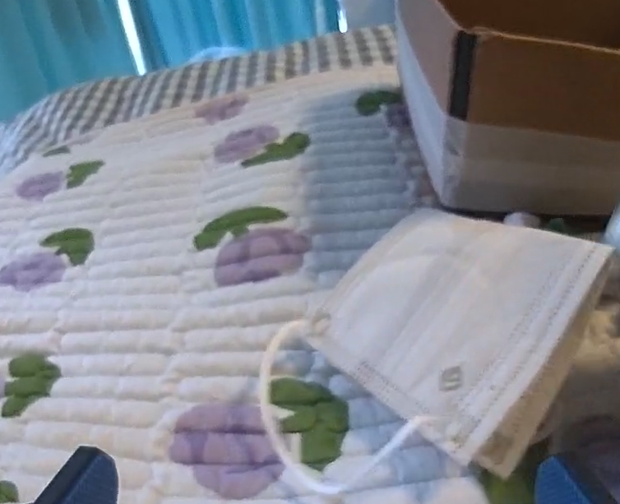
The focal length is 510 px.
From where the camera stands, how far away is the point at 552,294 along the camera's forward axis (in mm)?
154

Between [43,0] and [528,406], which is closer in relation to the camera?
[528,406]

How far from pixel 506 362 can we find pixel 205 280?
6.18 inches

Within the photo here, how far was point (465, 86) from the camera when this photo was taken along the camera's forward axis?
0.640ft

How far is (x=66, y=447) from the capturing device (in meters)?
0.176

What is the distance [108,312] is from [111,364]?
0.037 m

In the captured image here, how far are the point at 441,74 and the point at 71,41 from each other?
1761 mm

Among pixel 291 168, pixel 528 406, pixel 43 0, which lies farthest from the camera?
pixel 43 0

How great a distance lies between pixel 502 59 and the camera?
183 mm

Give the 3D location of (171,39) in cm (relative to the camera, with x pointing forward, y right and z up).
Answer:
(209.1, -61.8, 96.6)

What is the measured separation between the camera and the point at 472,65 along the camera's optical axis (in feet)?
0.614

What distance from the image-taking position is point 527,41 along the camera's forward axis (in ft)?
0.578

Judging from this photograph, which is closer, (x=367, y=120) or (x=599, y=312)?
(x=599, y=312)

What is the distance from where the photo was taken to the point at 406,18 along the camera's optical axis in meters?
0.296

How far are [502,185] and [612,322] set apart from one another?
8.2cm

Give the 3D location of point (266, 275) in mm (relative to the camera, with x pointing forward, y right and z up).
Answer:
(250, -21, -11)

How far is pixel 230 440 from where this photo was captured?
181mm

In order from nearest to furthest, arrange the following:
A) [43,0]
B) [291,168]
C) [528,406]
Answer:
[528,406], [291,168], [43,0]

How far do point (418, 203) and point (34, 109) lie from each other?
1.535 ft

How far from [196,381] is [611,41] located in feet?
1.294

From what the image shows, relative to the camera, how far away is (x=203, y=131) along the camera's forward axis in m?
0.381

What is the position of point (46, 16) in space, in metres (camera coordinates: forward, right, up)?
(1.391, -0.864, 0.806)

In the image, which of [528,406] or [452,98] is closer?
[528,406]
